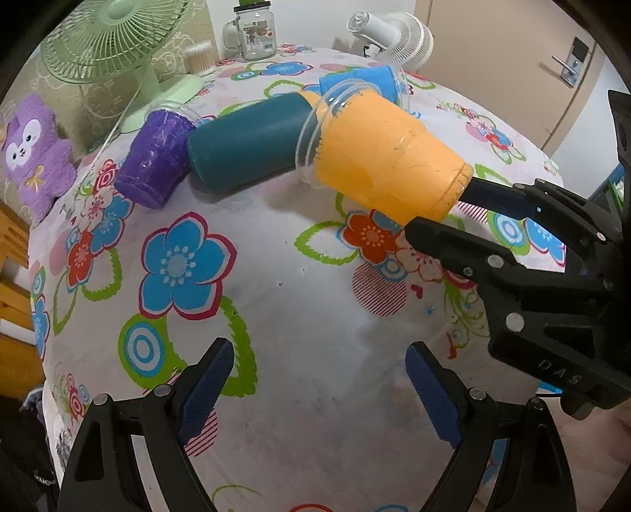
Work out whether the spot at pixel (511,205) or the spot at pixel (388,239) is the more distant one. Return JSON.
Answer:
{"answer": "spot at pixel (388,239)"}
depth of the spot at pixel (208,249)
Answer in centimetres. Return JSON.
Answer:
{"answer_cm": 16.3}
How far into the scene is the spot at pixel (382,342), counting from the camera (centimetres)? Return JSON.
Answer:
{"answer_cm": 13.8}
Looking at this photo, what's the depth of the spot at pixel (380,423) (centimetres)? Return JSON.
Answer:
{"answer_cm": 11.9}
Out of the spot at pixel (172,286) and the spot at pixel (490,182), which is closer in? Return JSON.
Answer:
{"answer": "spot at pixel (490,182)"}
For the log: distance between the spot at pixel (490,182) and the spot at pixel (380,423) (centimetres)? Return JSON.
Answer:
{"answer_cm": 16.0}
